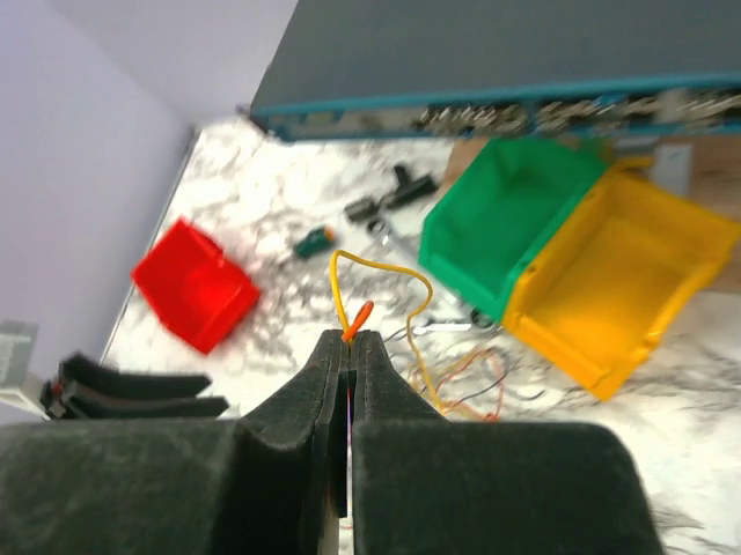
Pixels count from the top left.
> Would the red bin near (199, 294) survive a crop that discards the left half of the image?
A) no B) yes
A)
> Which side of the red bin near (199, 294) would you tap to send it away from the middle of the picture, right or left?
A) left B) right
B)
